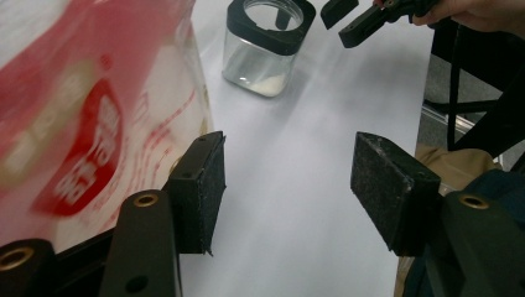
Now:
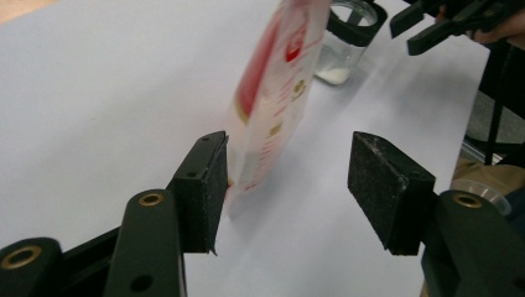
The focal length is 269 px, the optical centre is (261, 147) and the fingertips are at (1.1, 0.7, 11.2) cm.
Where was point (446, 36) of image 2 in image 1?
[381, 24]
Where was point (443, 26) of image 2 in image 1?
[376, 13]
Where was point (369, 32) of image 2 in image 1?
[295, 38]
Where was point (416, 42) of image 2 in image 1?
[349, 34]
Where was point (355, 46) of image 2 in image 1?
[283, 55]
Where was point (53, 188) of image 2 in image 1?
out of view
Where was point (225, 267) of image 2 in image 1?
out of view
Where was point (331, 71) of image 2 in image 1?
[264, 81]
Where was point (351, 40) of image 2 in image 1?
[276, 49]
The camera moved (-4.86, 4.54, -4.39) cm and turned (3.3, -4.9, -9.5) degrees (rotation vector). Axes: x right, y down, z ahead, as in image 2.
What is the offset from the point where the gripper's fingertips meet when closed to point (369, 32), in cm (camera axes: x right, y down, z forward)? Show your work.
In image 1: (295, 38)
Lens distortion: small
With the camera's turn undone = (295, 38) rotated by (-3.3, 4.9, 9.5) degrees = (334, 63)
Shift in x = 334 - 369 = -35 px
Pixels from centre = 334 - 261 = 73 px
Depth = (focal length * move right - pixels from centre * move ahead) / shift = (269 * (-4.86) - 73 * (-4.39)) / (-35) = (-1307.34 - (-320.47)) / (-35) = -986.87 / (-35) = 28.2 cm
Right of the camera: about 11.5 cm
Down from the camera: about -12.2 cm
Offset = (right, down, depth) - fingertips = (11.5, -12.2, 28.2) - (1.1, 0.7, 11.2) = (10.4, -12.9, 17.0) cm
Would closing now pinch that exact spot? no
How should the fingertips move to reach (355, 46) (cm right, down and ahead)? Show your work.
In image 1: (283, 55)
Lens distortion: small
With the camera's turn undone = (283, 55) rotated by (-3.3, 4.9, 9.5) degrees = (319, 78)
Shift in x = 319 - 355 = -36 px
Pixels from centre = 319 - 261 = 58 px
Depth = (focal length * move right - pixels from centre * move ahead) / shift = (269 * (-4.86) - 58 * (-4.39)) / (-36) = (-1307.34 - (-254.62)) / (-36) = -1052.72 / (-36) = 29.2 cm
Right of the camera: about 10.3 cm
Down from the camera: about -11.1 cm
Offset = (right, down, depth) - fingertips = (10.3, -11.1, 29.2) - (1.1, 0.7, 11.2) = (9.2, -11.8, 18.0) cm
Would closing now pinch that exact spot? no
